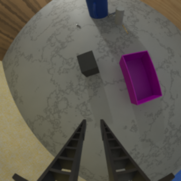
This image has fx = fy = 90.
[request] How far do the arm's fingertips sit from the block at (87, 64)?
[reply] 14.4 cm.
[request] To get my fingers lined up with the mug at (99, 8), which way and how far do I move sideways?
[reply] 2.3 cm right.
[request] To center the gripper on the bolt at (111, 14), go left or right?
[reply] Right.
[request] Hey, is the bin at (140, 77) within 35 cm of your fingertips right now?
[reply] Yes.
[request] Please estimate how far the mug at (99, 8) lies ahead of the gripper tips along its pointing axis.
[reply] 11.6 cm.
